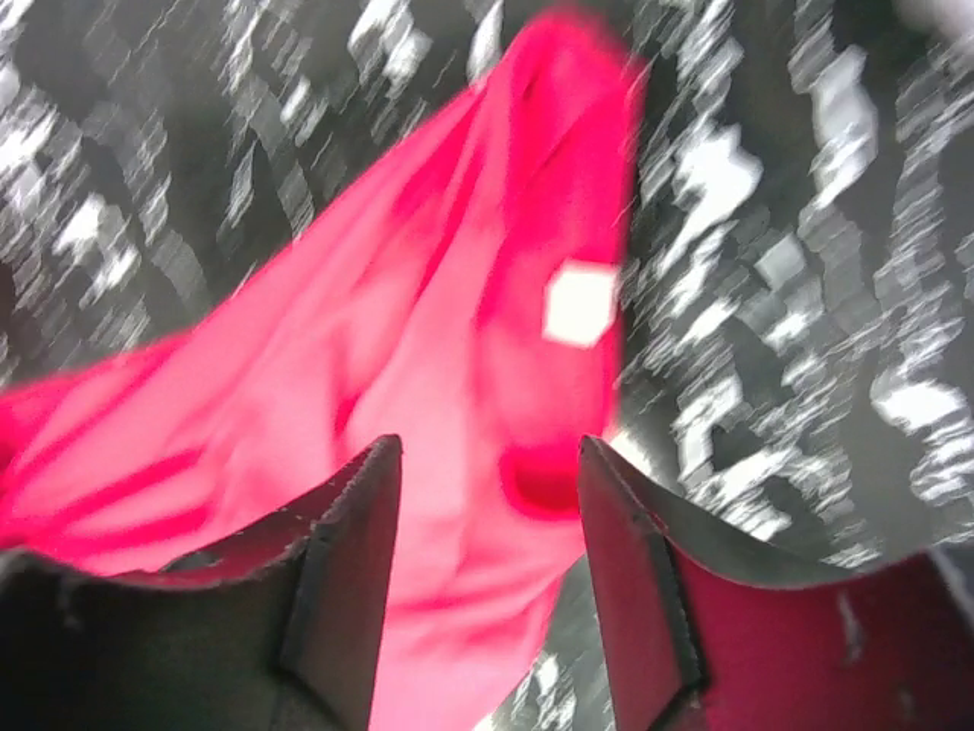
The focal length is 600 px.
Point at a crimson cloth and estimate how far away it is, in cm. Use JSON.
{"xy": [393, 320], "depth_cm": 27.9}
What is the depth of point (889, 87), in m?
0.238
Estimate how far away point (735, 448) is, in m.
0.286
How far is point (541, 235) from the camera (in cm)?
26.3
